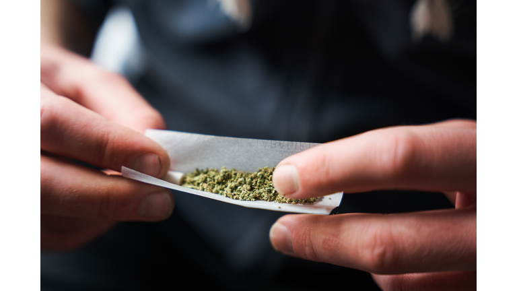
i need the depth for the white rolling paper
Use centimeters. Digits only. 11.2
